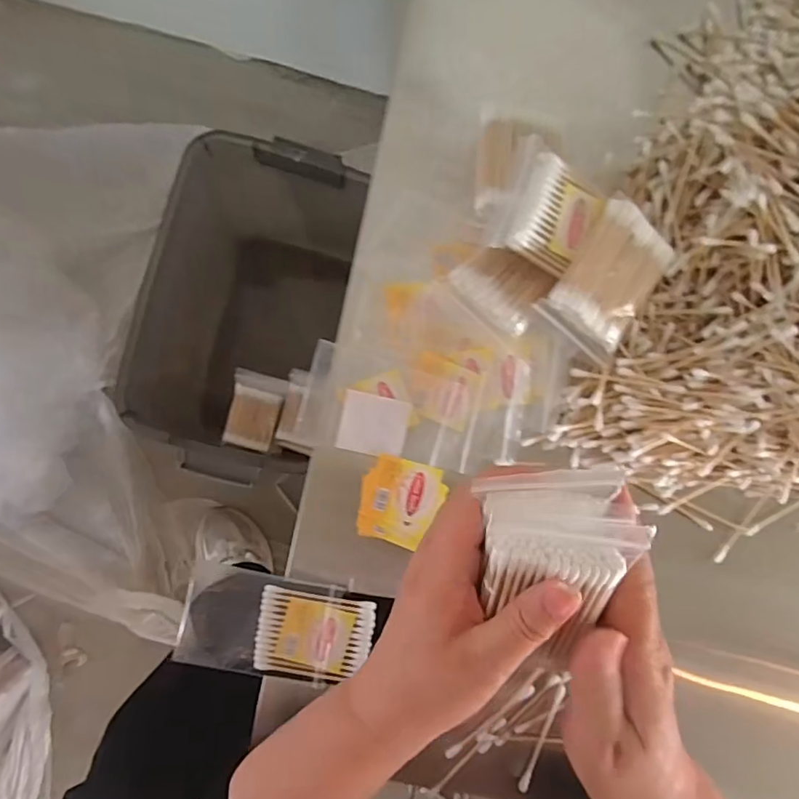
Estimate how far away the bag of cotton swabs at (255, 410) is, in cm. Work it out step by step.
Endpoints: (262, 374), (242, 448)
Real size ≈ 9.7 cm
Size in the image = √((262 - 242)² + (448 - 374)²) = 77 px
Focal length ≈ 550 px
Distance from the camera = focal length × real size / size in the image = 550 × 9.7 / 77 = 69.3 cm
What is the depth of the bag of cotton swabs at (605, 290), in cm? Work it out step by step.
Endpoints: (646, 218), (567, 338)
Real size ≈ 8.8 cm
Size in the image = √((646 - 567)² + (338 - 218)²) = 144 px
Distance from the camera = focal length × real size / size in the image = 550 × 8.8 / 144 = 33.6 cm
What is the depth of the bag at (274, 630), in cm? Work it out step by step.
Endpoints: (185, 610), (372, 645)
Real size ≈ 12.4 cm
Size in the image = √((372 - 185)² + (645 - 610)²) = 190 px
Distance from the camera = focal length × real size / size in the image = 550 × 12.4 / 190 = 35.9 cm
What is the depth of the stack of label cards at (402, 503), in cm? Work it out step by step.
Endpoints: (413, 461), (387, 543)
Real size ≈ 5.6 cm
Size in the image = √((413 - 387)² + (543 - 461)²) = 86 px
Distance from the camera = focal length × real size / size in the image = 550 × 5.6 / 86 = 35.8 cm
